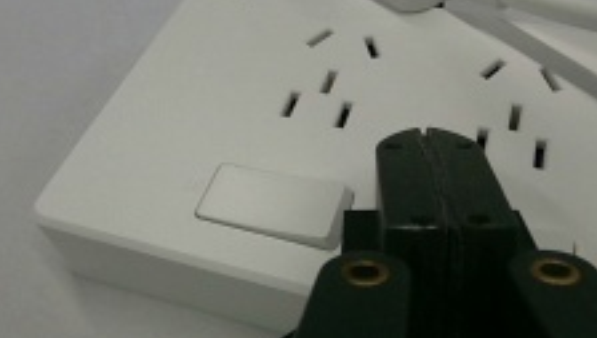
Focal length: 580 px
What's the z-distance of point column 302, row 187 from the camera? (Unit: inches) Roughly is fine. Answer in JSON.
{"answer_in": 5}
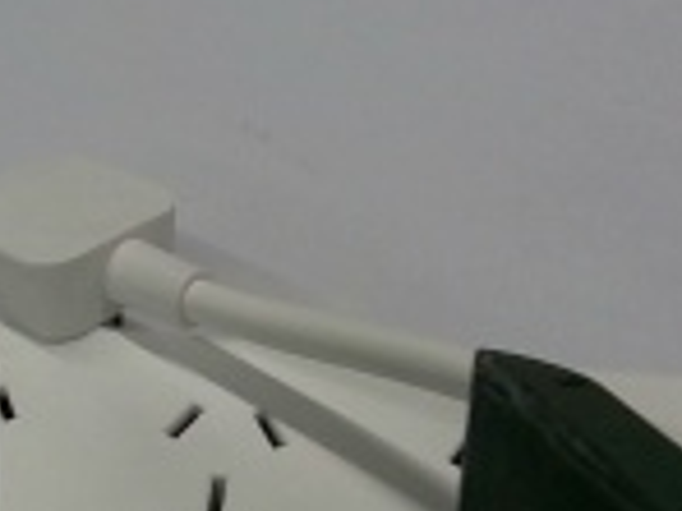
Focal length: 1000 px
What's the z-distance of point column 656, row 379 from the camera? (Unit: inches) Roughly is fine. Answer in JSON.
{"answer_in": 7}
